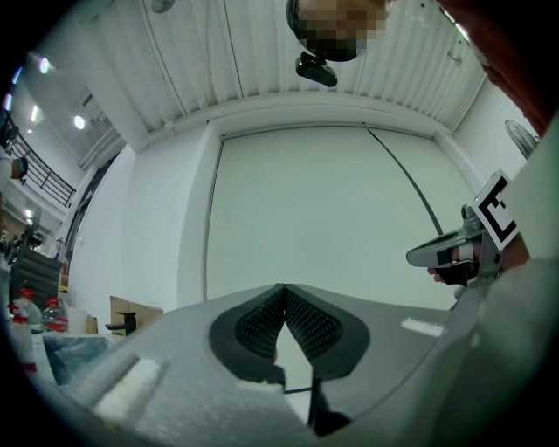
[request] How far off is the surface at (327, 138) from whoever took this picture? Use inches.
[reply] That's 44.7 in.
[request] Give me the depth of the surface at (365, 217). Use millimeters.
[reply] It's about 752 mm away.
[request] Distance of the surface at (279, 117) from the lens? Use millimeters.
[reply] About 1190 mm.
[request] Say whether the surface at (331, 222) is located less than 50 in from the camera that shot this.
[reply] Yes
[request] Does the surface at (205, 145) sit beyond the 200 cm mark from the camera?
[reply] No
